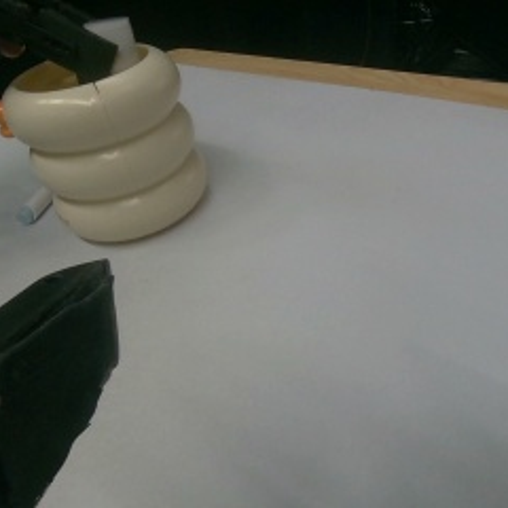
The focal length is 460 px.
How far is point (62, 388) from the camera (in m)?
0.070
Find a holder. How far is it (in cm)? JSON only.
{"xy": [111, 159], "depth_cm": 25.6}
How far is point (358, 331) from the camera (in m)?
0.218
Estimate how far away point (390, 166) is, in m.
0.323
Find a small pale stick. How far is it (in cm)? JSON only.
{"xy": [37, 206], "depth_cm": 33.2}
